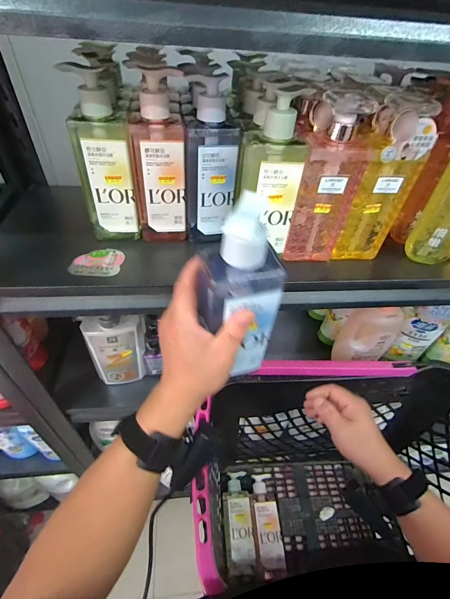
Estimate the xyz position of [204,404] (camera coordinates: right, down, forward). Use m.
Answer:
(-0.039, 0.198, 0.584)

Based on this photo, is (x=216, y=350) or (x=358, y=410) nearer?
(x=216, y=350)

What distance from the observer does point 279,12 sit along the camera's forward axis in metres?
0.239

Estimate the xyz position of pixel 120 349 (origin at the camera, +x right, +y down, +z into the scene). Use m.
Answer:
(-0.207, 0.100, 0.618)

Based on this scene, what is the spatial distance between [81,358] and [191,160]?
20.04 inches

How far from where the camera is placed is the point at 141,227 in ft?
1.575

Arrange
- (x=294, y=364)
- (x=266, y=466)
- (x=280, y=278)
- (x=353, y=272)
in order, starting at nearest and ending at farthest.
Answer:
(x=280, y=278) → (x=353, y=272) → (x=294, y=364) → (x=266, y=466)

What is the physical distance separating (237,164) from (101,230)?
0.749 feet

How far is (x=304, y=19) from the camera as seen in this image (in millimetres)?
241

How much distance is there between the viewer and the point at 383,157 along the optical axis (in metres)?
0.375

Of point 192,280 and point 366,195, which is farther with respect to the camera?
point 366,195

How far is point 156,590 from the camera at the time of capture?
115.2 cm

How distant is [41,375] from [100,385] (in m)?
0.140

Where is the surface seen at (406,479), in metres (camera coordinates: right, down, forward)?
(0.228, 0.226, 0.390)

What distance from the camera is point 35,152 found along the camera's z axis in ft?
1.828

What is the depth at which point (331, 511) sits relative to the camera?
2.818 feet

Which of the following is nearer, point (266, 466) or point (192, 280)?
point (192, 280)

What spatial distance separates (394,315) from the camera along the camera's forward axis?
625 millimetres

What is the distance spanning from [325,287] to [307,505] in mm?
728

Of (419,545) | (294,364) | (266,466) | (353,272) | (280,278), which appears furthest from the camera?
(266,466)

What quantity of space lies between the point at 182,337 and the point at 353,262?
1.122 feet

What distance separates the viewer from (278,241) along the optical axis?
452 mm

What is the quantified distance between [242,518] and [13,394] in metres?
0.629
